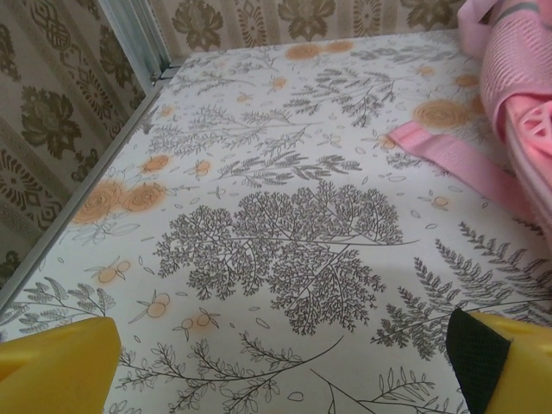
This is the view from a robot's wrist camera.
[request] Work out how far left or right the pink fabric student bag at [514, 45] is from the claw. (Unit: millimeters) Roughly is fine.
[reply] Right: 147 mm.
[request] Lateral offset direction of the pink strap at [447, 151] relative to the TCP: left or right?
[reply] Right.
[request] How far ahead of the fingertips, in the direction they point, is the pink strap at [447, 151]? (Unit: millimeters) Roughly is fine.
[reply] About 158 mm.
[request] how far forward along the tool axis is the pink fabric student bag at [514, 45] relative to the finger tips
(Unit: millimeters) Roughly is fine.
[reply] About 166 mm.
